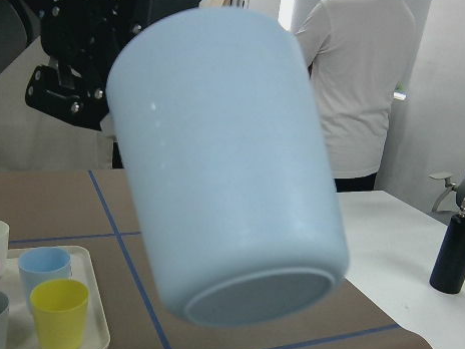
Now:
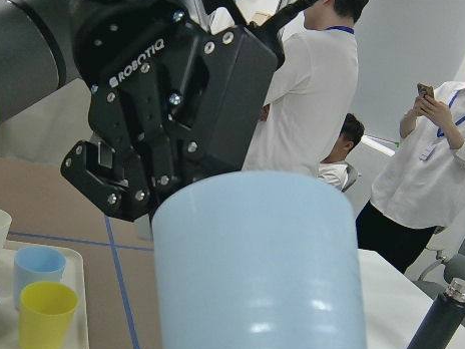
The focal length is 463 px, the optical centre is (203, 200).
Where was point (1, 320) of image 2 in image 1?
[18, 326]
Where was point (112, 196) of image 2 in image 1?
moved
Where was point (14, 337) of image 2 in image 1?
[34, 340]
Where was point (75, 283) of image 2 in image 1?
[86, 277]
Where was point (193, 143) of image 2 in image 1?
moved
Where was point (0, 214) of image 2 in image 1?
out of view
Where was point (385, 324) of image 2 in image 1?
[404, 258]
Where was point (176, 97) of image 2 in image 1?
moved
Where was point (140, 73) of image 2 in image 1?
moved
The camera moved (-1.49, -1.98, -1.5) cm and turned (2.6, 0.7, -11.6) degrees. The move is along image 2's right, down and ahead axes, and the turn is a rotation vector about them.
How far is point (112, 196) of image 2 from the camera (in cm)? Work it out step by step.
In image 1: it moved, so can't triangulate
Estimated depth ≈ 22.8 cm
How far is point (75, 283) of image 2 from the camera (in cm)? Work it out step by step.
In image 1: (86, 277)
Lens distortion: small
Corrected for the turn = (86, 277) rotated by (-2.6, -0.7, 11.6) degrees = (64, 273)
Parallax in x = 64 - 75 = -11 px
Pixels from centre = 64 - 203 = -139 px
Depth = (focal length × move right - pixels from centre × move ahead) / parallax = (463 × (-1.49) - (-139) × (-1.5)) / (-11) = (-689.87 - 208.5) / (-11) = -898.37 / (-11) = 81.7 cm
